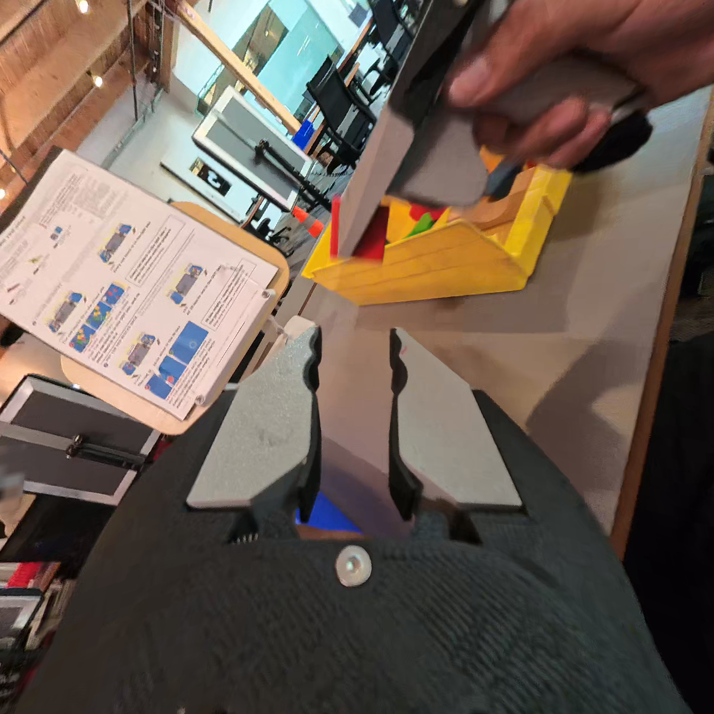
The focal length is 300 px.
Operator: I'd like to know the distance between the yellow box located at [425, 270] and the table located at [502, 347].
A) 10.3 cm
B) 4.8 cm
Robot: A) 10.3 cm
Operator: which one is more distant the red block located at [373, 237] or the wooden board located at [282, 272]
A) the wooden board
B) the red block
Robot: A) the wooden board
Operator: Find the depth of the spot at [535, 181].
A) 44.2 cm
B) 13.8 cm
C) 7.7 cm
D) 24.7 cm
Robot: D) 24.7 cm
Operator: What distance is the yellow box located at [425, 270] from the camera at?
A) 84.8 cm
B) 29.4 cm
C) 50.0 cm
D) 17.3 cm
Robot: B) 29.4 cm
Operator: Where along the depth axis is the spot at [337, 337], counting from the camera?
A) 98.6 cm
B) 24.2 cm
C) 48.8 cm
Robot: C) 48.8 cm
Operator: In this image, which is closer: the spot at [363, 406] or the table located at [502, 347]?
A) the spot at [363, 406]
B) the table located at [502, 347]
Robot: B) the table located at [502, 347]
